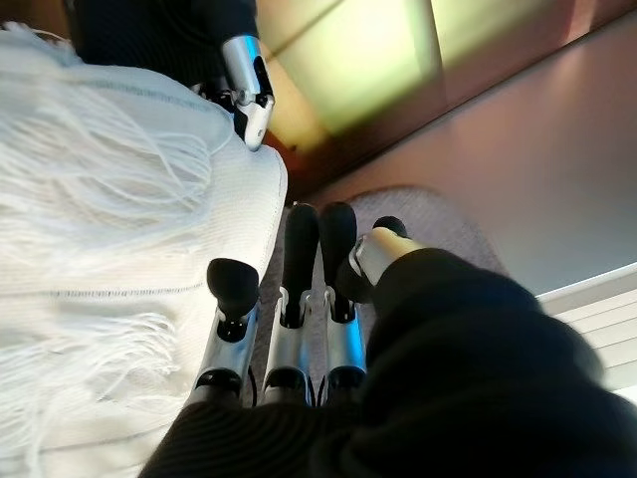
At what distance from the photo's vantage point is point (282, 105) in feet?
3.276

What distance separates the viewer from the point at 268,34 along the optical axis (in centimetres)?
80.6

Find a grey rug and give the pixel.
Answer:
(447,224)

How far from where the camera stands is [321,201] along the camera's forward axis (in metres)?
1.357

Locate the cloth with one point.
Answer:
(108,230)
